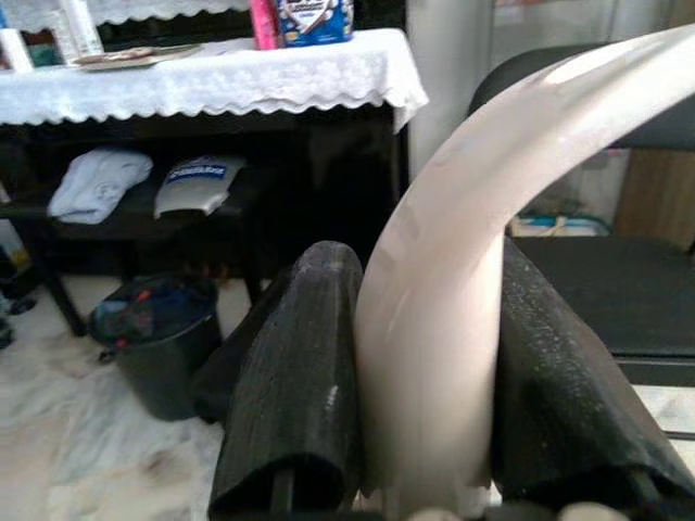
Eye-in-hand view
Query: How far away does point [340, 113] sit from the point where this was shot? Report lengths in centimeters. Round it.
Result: Point [340, 113] sits about 91cm away.
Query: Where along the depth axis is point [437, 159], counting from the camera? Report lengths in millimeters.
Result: Around 72mm.
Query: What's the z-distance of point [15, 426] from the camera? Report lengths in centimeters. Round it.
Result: Point [15, 426] sits about 103cm away.
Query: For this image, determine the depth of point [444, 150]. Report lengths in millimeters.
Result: 73mm, roughly.
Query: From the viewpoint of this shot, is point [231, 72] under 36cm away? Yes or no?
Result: No
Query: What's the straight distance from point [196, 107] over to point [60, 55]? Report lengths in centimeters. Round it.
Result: Around 48cm.
